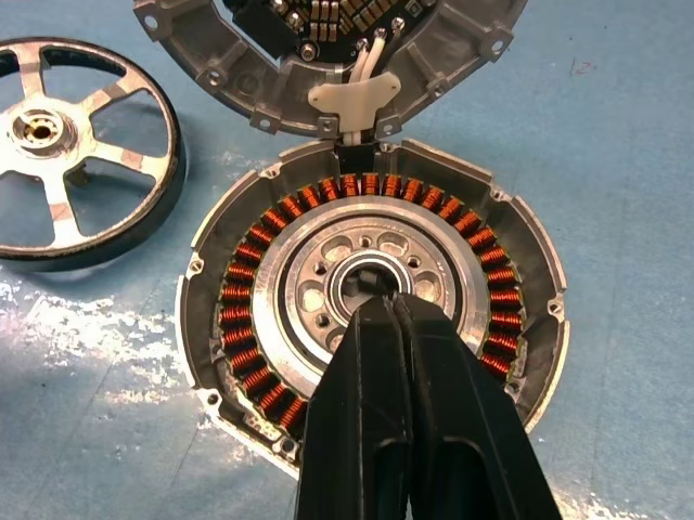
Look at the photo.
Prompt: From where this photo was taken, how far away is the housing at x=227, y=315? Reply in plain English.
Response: The housing at x=227, y=315 lies at roughly 4.6 inches from the camera.

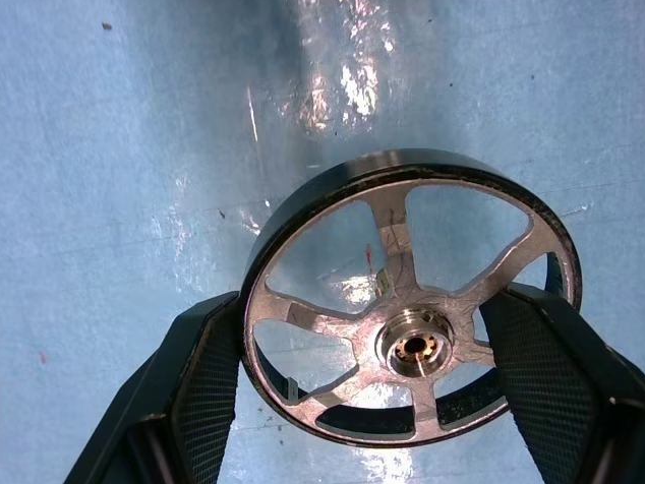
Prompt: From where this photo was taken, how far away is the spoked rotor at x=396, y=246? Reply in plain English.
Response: The spoked rotor at x=396, y=246 lies at roughly 3.3 inches from the camera.

